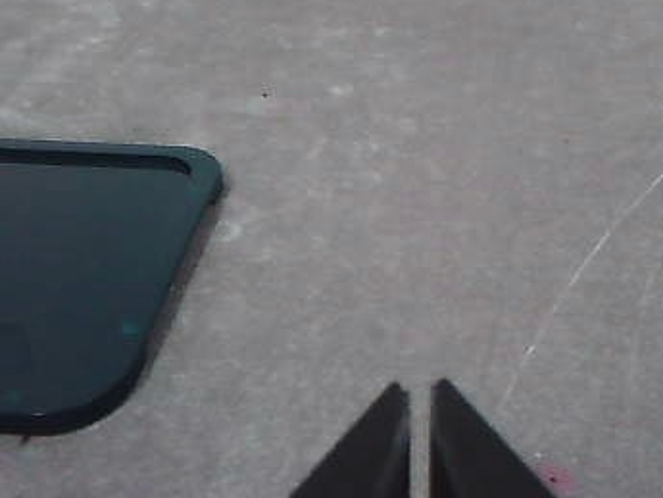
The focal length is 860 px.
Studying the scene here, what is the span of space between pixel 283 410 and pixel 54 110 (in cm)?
23.8

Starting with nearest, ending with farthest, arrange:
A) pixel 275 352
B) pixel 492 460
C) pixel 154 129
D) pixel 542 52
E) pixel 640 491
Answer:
pixel 492 460 → pixel 640 491 → pixel 275 352 → pixel 154 129 → pixel 542 52

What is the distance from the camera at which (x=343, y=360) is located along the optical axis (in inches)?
11.64

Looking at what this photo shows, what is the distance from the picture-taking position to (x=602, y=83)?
18.20 inches

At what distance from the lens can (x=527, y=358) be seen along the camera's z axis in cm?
29.3

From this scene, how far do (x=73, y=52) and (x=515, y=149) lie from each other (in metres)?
0.257

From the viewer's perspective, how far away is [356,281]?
329 millimetres

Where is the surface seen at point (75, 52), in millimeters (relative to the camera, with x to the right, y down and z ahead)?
(-142, -110, 498)

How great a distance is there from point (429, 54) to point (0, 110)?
0.229 meters

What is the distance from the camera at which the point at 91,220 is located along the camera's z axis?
1.183 feet

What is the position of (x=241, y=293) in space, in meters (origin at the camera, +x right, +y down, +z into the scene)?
(-0.033, 0.016, 0.326)

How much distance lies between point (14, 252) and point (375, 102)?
19.2 cm

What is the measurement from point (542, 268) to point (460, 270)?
0.032m

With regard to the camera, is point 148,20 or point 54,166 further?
point 148,20

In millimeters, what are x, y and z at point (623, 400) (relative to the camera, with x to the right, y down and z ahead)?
(94, 49, 276)

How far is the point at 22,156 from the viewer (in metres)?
0.401

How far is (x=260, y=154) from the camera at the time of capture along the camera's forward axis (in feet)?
1.332

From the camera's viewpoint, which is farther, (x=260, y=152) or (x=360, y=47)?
(x=360, y=47)

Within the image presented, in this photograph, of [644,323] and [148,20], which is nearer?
[644,323]

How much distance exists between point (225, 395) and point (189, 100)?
21.0 cm

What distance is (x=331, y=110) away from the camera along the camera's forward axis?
44.1 centimetres

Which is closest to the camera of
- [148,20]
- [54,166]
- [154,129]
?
[54,166]

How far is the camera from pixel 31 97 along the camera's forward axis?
45.7 cm
